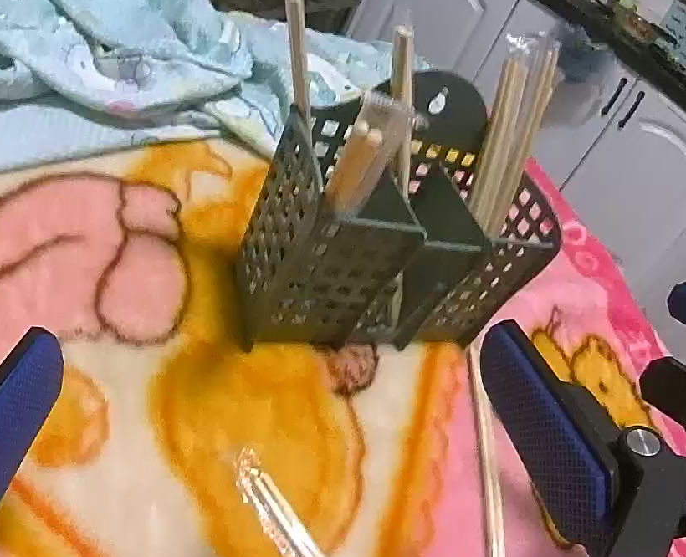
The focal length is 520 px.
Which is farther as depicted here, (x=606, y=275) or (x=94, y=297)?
(x=606, y=275)

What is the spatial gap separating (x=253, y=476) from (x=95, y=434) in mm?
81

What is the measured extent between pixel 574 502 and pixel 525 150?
0.948 ft

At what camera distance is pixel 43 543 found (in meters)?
0.18

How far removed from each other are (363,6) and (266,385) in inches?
56.87

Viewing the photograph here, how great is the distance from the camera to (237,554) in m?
0.22

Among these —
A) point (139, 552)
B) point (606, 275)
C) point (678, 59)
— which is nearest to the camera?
point (139, 552)

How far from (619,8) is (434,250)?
5.650 feet

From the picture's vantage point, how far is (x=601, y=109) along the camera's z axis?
50.64 inches

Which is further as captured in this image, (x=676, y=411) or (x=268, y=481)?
(x=268, y=481)

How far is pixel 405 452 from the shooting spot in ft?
0.97

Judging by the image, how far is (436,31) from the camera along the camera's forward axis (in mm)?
1379

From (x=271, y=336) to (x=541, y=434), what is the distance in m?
0.22

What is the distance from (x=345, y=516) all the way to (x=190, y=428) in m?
0.09

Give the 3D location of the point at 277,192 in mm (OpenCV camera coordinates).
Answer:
(-35, -46, 271)

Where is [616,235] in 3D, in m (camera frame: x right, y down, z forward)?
(0.870, -0.101, 1.465)

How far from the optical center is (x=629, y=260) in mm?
1486

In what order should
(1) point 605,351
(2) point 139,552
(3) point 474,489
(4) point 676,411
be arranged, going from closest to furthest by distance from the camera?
1. (4) point 676,411
2. (2) point 139,552
3. (3) point 474,489
4. (1) point 605,351

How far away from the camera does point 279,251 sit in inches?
10.35

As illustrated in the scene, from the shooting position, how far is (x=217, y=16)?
1.393 ft

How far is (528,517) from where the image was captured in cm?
29.9

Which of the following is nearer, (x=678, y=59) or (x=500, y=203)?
(x=500, y=203)

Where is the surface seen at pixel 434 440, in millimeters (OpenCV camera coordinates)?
(59, 102, 311)
